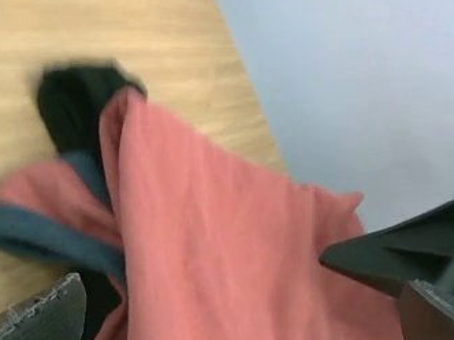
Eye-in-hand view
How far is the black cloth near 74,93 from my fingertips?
17.4 cm
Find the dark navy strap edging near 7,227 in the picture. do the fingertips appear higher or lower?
Lower
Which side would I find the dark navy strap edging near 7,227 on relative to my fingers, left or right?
Left
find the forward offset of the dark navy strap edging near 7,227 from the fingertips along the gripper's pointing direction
6.2 cm
